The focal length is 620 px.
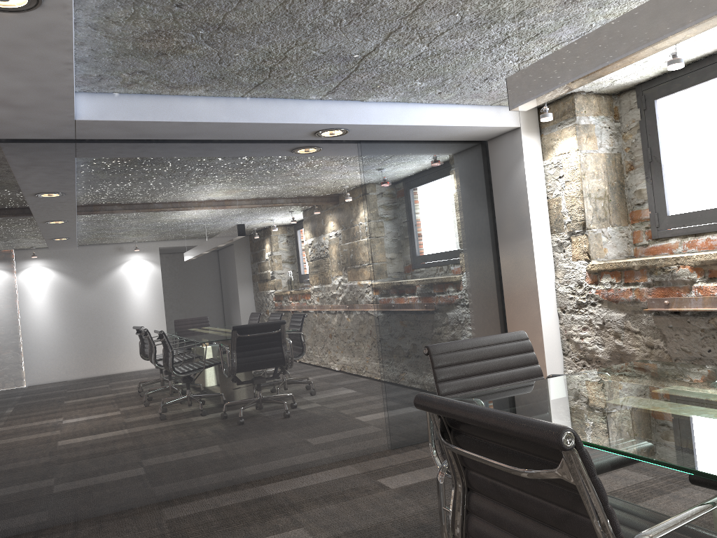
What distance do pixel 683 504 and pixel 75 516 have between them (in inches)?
116

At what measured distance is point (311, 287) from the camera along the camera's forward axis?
3.87 m

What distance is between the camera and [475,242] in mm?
4364

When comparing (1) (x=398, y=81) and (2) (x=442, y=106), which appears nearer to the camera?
(1) (x=398, y=81)

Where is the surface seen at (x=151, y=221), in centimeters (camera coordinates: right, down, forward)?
(-117, -27, 350)

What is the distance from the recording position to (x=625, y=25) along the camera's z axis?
1656mm

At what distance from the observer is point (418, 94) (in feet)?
11.9

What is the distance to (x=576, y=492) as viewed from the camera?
107cm

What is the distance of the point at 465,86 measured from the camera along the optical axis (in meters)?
3.55

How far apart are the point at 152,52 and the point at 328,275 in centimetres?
175

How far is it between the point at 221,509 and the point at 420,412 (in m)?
1.46

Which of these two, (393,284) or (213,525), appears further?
(393,284)

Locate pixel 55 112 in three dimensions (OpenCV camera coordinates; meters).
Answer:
(-1.39, -0.72, 2.85)

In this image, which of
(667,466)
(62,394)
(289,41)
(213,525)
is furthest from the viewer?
(62,394)

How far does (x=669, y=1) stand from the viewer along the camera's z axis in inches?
60.4

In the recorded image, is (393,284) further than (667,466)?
Yes

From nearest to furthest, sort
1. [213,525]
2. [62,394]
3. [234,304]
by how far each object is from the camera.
[213,525]
[62,394]
[234,304]

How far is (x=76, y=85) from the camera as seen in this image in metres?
2.92

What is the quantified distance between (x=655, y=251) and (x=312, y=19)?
102 inches

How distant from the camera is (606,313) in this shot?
3.75 meters

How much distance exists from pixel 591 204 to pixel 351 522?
2389mm

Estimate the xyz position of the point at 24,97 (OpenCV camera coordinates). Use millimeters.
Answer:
(-1403, -722, 2606)

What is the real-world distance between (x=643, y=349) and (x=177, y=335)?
265 cm
